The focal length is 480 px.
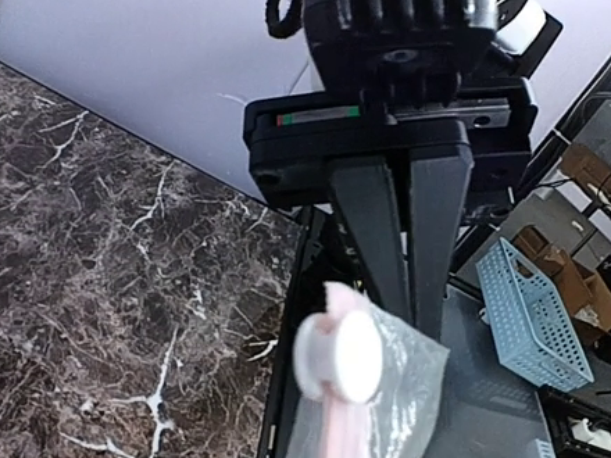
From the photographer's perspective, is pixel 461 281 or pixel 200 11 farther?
pixel 461 281

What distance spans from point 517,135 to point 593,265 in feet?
13.555

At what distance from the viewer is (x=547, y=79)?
672 mm

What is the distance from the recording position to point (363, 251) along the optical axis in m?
0.141

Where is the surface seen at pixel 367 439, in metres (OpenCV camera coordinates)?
(0.011, 0.039, 0.082)

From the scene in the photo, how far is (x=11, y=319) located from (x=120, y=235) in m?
0.190

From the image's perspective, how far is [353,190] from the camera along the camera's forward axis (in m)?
0.145

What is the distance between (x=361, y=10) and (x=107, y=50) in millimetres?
795

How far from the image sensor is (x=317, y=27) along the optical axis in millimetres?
80

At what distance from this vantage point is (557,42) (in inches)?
25.11

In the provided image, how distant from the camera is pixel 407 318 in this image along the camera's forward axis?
0.449 ft

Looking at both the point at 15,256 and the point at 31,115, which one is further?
the point at 31,115

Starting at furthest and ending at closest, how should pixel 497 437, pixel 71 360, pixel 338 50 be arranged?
pixel 497 437, pixel 71 360, pixel 338 50

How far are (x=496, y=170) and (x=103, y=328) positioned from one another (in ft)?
1.364

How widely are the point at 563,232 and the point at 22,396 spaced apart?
408.9cm

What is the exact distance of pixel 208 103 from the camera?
77.2 cm

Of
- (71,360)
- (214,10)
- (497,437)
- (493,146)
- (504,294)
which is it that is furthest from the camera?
(504,294)

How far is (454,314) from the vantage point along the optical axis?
0.820m

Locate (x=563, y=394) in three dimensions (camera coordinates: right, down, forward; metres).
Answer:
(0.472, 0.309, 0.754)

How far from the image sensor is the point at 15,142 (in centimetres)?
57.1

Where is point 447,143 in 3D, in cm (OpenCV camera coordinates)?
(4.4, -2.7, 14.3)

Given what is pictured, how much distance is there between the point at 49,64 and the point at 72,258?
1.546ft

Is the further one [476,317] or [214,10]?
[476,317]
